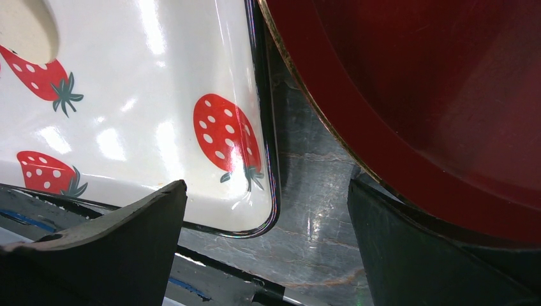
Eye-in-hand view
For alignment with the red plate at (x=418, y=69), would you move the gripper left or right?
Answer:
Right.
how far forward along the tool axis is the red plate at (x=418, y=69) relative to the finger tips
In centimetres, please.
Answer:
1.0 cm.
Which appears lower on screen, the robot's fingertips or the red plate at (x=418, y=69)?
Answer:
The robot's fingertips.
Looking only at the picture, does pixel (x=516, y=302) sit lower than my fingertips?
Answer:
Yes.
